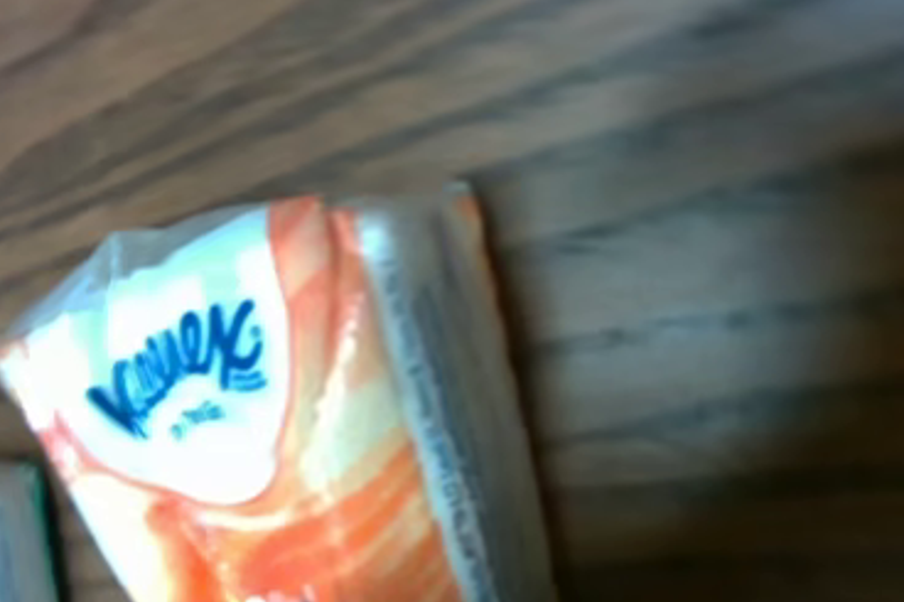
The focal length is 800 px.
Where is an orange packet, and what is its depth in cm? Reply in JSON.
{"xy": [254, 374], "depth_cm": 7.2}
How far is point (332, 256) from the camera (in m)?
0.068
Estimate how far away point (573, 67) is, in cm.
8.1
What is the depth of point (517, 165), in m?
0.086
